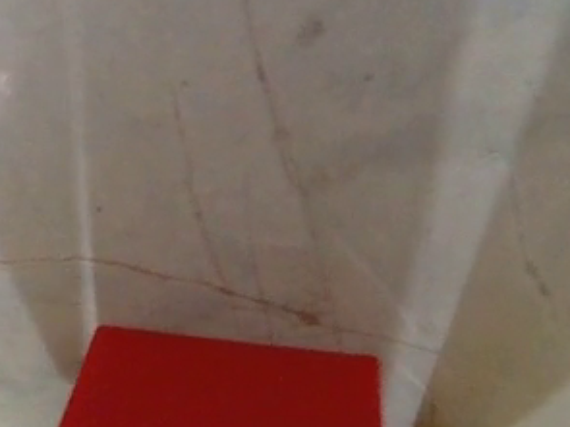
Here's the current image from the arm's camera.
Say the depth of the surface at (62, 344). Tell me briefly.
Around 8.7 centimeters.

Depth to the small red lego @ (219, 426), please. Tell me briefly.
7.4 centimeters.

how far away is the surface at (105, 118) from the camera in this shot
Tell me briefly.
Depth: 7.0 centimeters.

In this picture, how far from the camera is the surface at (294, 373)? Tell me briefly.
Depth: 8.0 centimeters.

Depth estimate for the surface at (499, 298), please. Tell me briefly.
About 7.9 centimeters.

